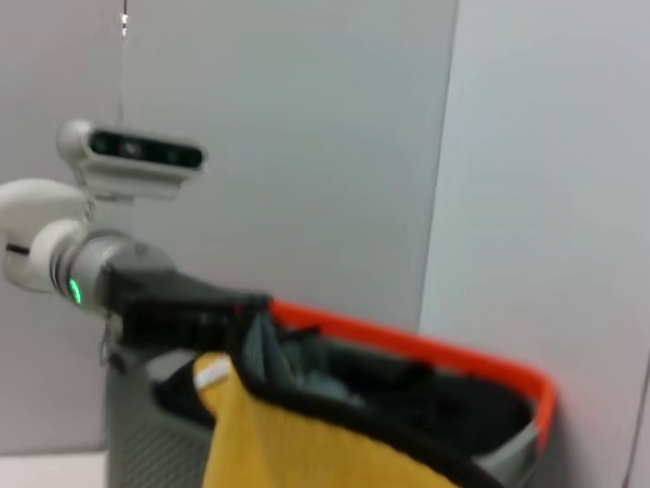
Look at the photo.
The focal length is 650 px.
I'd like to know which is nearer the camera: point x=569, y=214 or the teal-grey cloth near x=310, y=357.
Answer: point x=569, y=214
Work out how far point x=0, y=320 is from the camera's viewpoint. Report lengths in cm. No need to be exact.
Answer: 71
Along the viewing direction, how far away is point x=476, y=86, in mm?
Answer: 749
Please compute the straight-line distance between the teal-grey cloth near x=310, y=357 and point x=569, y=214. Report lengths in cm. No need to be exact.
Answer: 30
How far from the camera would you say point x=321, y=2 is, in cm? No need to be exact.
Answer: 73
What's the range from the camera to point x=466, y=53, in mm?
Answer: 763
